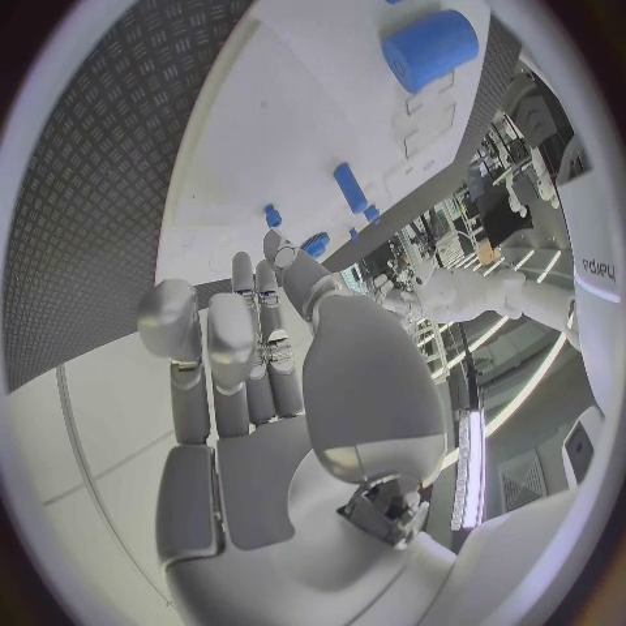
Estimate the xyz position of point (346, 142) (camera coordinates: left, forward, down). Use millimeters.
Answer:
(-36, 126, -120)

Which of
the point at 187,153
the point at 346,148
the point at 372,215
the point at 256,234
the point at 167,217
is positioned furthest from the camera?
the point at 372,215

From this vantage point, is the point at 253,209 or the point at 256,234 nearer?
the point at 253,209

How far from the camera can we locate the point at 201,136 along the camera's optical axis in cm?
6.7

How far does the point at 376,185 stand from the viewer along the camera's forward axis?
0.723ft

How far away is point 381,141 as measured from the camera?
0.14 metres

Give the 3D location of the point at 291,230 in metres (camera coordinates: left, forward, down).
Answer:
(0.020, 0.235, -0.091)

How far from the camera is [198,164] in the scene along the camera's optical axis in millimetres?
81

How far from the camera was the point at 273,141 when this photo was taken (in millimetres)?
96

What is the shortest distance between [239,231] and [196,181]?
0.270ft

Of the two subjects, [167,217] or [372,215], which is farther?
[372,215]

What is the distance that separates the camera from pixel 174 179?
0.277 ft

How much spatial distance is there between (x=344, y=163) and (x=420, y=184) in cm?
25.3

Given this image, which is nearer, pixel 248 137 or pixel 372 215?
pixel 248 137

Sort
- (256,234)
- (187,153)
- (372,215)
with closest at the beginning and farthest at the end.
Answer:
(187,153) → (256,234) → (372,215)

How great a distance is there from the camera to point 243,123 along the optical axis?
74mm

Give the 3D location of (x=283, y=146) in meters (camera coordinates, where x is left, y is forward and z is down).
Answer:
(0.016, 0.104, -0.095)

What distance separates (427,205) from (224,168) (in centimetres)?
62.9

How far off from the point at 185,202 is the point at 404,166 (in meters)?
0.27

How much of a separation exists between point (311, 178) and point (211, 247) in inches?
4.67

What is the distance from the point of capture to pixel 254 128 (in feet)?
0.27

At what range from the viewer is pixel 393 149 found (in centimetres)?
15.4

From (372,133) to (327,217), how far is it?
5.09 inches
